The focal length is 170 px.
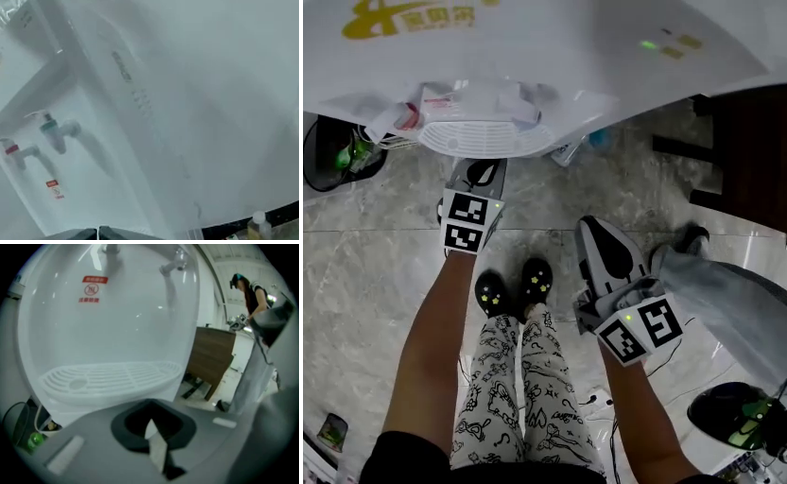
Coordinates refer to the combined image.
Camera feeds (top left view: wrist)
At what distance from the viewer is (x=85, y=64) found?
0.179m

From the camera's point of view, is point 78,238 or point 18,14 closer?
point 78,238

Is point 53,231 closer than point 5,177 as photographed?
Yes

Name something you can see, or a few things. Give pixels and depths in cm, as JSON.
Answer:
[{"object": "dispenser", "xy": [75, 117], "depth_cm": 22.9}]

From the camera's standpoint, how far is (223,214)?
552 mm

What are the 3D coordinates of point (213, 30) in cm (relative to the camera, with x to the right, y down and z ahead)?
(18.8, -25.0, 46.6)

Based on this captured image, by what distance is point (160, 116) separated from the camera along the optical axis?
0.521 meters

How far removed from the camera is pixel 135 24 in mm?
480

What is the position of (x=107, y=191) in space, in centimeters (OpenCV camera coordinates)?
(-6.3, 11.5, 24.5)

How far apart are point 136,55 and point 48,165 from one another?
15.33 inches

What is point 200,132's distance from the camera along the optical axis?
1.694 feet

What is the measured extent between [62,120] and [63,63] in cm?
9.0

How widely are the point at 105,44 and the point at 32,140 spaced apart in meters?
0.217

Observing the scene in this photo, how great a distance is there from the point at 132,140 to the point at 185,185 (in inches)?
16.71

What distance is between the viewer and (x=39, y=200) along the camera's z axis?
269 millimetres

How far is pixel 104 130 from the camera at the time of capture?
19.5cm

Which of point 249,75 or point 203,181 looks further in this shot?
point 203,181

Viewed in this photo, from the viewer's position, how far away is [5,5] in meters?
0.228
